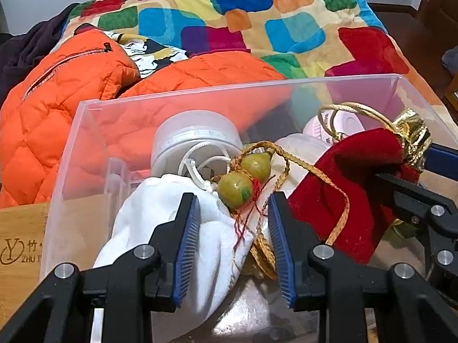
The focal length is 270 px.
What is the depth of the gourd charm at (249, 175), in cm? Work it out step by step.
Actual size ≈ 3.5 cm
Edge pixels: (222, 201), (271, 155)
Size in the image = √((271 - 222)² + (201 - 155)²) = 67 px
Depth = focal length × actual size / size in the image = 270 × 3.5 / 67 = 14.1 cm
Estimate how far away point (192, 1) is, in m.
0.623
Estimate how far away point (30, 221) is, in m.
0.176
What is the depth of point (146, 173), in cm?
21.1
